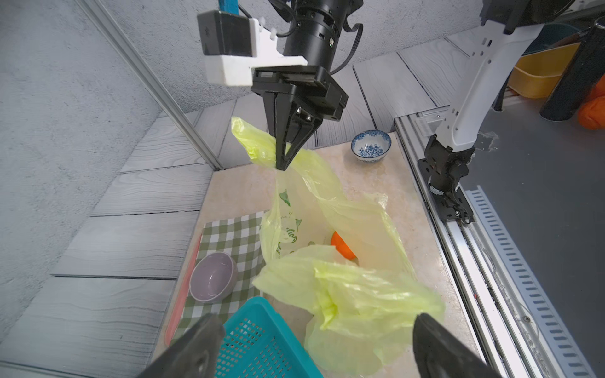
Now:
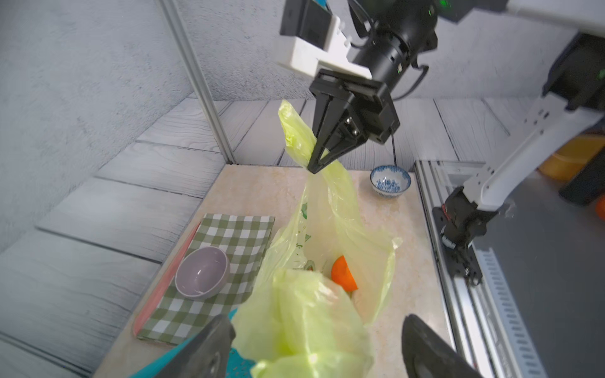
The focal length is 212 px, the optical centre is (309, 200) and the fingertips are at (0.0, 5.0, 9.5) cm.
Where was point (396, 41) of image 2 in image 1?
[319, 16]
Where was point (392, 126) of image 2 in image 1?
[341, 101]
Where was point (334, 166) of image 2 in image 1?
[301, 156]
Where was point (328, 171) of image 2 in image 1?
[297, 162]
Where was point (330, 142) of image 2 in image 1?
[289, 135]
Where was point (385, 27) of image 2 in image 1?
[304, 5]
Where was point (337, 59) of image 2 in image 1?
[268, 59]
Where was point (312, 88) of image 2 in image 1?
[255, 89]
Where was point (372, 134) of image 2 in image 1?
[326, 115]
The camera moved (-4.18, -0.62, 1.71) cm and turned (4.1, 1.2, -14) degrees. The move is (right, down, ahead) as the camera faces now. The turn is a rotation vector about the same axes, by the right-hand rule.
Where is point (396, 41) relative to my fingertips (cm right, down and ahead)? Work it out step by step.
Match in image 1: (319, 16)
Lens distortion: small
Without the rotation = (319, 16) rotated by (-4.1, -1.2, 14) degrees = (354, 48)
Shift in x = 354 − 396 = -42 px
Pixels from centre = 354 − 309 = 45 px
Depth = (focal length × move right − pixels from centre × move ahead) / shift = (212 × (-4.18) − 45 × 1.71) / (-42) = (-886.16 − 76.95) / (-42) = -963.11 / (-42) = 22.9 cm
Right of the camera ≈ 9.3 cm
Down from the camera ≈ -16.1 cm
Offset = (right, down, depth) − fingertips = (9.3, -16.1, 22.9) − (0.0, 5.0, 9.5) = (9.3, -21.1, 13.4) cm
Between the fingers? no
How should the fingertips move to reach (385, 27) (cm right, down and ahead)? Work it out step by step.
Match in image 1: (304, 5)
Lens distortion: small
Without the rotation = (304, 5) rotated by (-4.1, -1.2, 14) degrees = (343, 35)
Shift in x = 343 − 385 = -42 px
Pixels from centre = 343 − 309 = 34 px
Depth = (focal length × move right − pixels from centre × move ahead) / shift = (212 × (-4.18) − 34 × 1.71) / (-42) = (-886.16 − 58.14) / (-42) = -944.3 / (-42) = 22.5 cm
Right of the camera ≈ 8.1 cm
Down from the camera ≈ -17.2 cm
Offset = (right, down, depth) − fingertips = (8.1, -17.2, 22.5) − (0.0, 5.0, 9.5) = (8.1, -22.2, 13.0) cm
Between the fingers? no
